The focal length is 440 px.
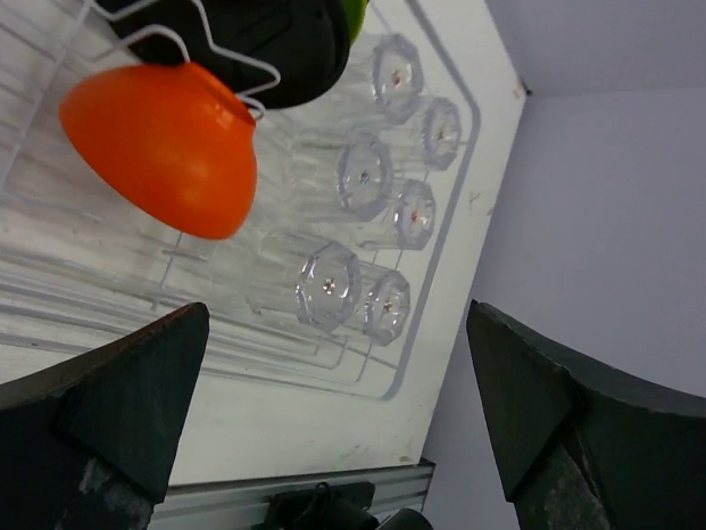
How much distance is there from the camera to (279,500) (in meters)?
0.466

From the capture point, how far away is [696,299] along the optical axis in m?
0.645

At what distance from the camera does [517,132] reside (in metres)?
0.887

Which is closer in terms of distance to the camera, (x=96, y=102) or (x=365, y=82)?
(x=96, y=102)

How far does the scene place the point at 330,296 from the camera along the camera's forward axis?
0.315m

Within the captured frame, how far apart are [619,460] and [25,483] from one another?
0.302 feet

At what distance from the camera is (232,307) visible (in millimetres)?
389

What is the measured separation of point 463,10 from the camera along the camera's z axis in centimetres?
60.7

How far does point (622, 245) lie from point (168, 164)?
0.741 meters

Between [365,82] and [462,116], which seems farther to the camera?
[462,116]

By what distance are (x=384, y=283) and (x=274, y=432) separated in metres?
0.207

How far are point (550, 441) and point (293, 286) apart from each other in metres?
0.219

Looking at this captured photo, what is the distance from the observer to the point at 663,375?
25.21 inches

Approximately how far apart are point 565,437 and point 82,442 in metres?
0.090

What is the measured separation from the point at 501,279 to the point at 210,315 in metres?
0.597

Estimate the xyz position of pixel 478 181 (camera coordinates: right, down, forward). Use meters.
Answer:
(0.209, -0.140, 0.738)

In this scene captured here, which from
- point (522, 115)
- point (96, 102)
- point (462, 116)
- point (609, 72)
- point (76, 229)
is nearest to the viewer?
point (96, 102)

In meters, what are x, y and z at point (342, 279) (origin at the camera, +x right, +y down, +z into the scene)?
(-0.007, 0.010, 0.323)

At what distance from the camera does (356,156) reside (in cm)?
31.2

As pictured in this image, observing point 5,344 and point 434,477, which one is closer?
point 5,344

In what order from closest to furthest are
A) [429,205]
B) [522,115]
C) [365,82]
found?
1. [365,82]
2. [429,205]
3. [522,115]

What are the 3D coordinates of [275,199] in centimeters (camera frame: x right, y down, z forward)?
(-7.1, -6.0, 40.8)

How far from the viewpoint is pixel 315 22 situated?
9.71 inches
